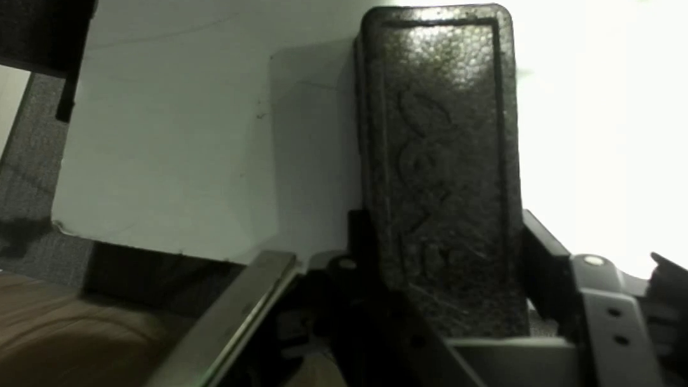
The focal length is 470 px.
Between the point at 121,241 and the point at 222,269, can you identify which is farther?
the point at 222,269

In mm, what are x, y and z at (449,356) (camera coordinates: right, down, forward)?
(18, 28, 80)

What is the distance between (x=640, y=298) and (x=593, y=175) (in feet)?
0.248

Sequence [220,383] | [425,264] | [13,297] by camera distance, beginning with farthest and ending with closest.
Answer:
[13,297]
[425,264]
[220,383]

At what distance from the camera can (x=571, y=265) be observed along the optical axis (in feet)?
0.402

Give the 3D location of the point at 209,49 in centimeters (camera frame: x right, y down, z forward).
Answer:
(-5.3, -5.6, 18.4)

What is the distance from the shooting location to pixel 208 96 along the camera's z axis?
18.3 centimetres

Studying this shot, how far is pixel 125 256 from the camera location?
46.67 inches

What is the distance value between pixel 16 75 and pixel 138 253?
0.548 m

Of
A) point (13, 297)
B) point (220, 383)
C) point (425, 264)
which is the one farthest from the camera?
point (13, 297)

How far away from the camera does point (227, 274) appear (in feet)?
3.897

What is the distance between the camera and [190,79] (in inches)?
7.22

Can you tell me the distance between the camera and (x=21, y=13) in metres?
0.237

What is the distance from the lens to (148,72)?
0.184 metres

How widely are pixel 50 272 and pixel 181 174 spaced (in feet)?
3.975

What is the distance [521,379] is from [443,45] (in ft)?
0.329

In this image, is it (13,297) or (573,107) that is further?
(13,297)

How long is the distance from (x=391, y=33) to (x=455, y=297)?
3.30 inches

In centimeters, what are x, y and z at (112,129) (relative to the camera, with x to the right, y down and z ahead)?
(-8.9, -2.5, 18.2)

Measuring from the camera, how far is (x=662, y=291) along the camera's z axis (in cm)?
11.4

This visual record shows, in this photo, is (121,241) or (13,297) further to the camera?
(13,297)

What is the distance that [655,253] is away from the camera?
0.166 m

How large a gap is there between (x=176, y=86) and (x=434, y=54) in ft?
0.332
